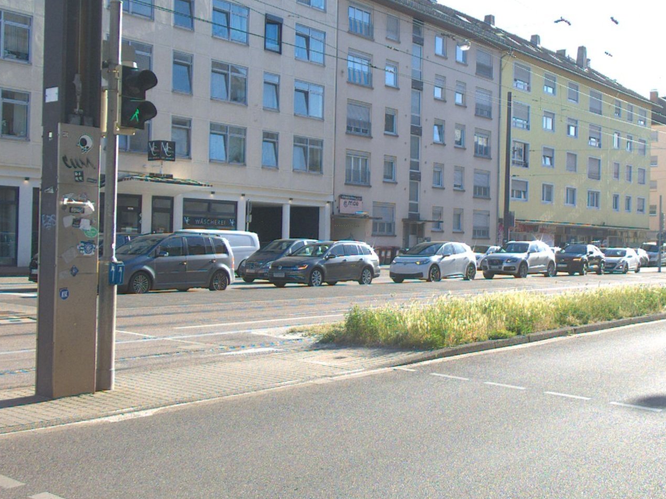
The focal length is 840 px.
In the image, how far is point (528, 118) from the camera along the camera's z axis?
213ft

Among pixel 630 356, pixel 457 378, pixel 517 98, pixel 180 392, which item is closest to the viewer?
pixel 180 392

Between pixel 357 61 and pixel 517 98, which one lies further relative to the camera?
pixel 517 98

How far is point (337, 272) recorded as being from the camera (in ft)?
91.0

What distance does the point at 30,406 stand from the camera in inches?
277

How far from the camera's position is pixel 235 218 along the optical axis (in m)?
41.6

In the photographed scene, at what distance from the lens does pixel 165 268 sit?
22.3 meters

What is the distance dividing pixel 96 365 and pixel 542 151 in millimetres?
62872

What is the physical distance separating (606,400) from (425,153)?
46.8 metres

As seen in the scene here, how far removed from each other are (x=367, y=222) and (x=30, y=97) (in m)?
22.2

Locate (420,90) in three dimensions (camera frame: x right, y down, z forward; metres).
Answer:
(5.64, -9.72, 53.69)

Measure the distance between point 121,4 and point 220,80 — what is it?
1315 inches

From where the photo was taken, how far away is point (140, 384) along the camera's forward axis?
810 centimetres

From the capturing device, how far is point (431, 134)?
5459cm

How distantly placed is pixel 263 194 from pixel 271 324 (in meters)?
28.9

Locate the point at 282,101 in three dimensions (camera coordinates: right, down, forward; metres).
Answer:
(-2.55, -7.26, 43.23)

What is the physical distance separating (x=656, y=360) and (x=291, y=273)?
16.9 m

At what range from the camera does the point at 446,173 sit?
56.1 m

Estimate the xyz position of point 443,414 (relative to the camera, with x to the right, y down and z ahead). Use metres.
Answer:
(0.93, 1.33, 7.15)

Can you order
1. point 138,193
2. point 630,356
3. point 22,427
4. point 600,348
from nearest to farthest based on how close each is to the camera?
point 22,427
point 630,356
point 600,348
point 138,193

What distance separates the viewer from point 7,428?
6.18 metres

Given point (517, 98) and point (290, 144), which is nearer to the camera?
point (290, 144)

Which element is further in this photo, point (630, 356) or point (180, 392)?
point (630, 356)
